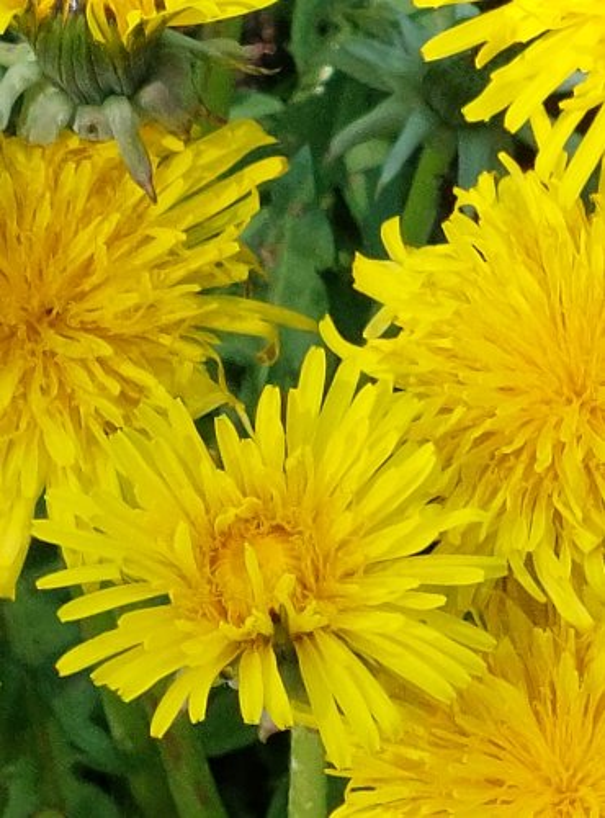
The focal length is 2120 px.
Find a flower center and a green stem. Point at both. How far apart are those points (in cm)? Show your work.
Flower center: pixel (259, 563), depth ≈ 16.3 cm
Green stem: pixel (427, 188), depth ≈ 21.1 cm
Difference in the image plane ≈ 3.7 cm
Depth difference = 21.1 - 16.3 = 4.8 cm
Total distance = √(difference in the image plane² + depth difference²) = √(3.7² + 4.8²) = 6.1 cm
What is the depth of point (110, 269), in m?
0.185
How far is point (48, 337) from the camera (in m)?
0.183
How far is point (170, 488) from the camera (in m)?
0.170
